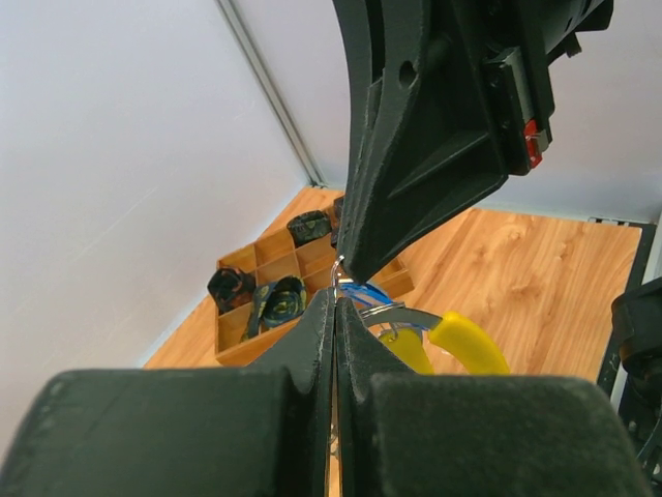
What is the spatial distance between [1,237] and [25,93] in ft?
0.71

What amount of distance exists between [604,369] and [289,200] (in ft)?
2.46

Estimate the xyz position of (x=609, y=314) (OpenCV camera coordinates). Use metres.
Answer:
(0.353, 0.080, 0.518)

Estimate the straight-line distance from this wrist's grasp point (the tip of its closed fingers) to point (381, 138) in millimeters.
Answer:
64

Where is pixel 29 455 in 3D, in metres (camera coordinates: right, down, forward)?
(-0.023, 0.015, 0.030)

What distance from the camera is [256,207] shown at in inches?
37.38

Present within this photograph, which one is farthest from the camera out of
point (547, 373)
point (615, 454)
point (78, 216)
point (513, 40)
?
point (78, 216)

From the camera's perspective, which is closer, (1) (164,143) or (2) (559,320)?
(2) (559,320)

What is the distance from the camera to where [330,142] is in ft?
3.08

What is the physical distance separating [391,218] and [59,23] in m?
0.71

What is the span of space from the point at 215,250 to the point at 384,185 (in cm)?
78.5

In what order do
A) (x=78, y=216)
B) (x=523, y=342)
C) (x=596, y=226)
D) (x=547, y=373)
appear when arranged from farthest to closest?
(x=78, y=216), (x=596, y=226), (x=523, y=342), (x=547, y=373)

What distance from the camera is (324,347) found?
0.09 m

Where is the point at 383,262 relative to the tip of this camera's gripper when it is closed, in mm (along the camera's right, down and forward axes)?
(20, -14, 20)

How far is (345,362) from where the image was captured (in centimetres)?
8.3

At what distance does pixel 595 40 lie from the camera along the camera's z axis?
50.8cm

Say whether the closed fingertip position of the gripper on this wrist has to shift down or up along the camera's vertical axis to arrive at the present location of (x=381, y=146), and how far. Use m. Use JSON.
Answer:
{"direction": "up", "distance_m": 0.058}

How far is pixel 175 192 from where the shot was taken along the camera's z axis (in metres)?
0.79

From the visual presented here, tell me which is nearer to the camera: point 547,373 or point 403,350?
point 403,350

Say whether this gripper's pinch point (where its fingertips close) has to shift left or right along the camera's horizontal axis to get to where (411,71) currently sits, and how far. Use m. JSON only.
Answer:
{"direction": "right", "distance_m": 0.027}

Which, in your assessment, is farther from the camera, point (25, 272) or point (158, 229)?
point (158, 229)

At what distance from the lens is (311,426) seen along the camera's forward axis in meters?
0.05

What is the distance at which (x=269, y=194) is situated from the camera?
0.97 m

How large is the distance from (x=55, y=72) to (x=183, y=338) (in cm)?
50.2

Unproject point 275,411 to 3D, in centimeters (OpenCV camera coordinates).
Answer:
(-0.5, 1.4, 3.5)

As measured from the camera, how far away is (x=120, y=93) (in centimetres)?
68.8

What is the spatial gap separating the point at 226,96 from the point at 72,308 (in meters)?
0.50
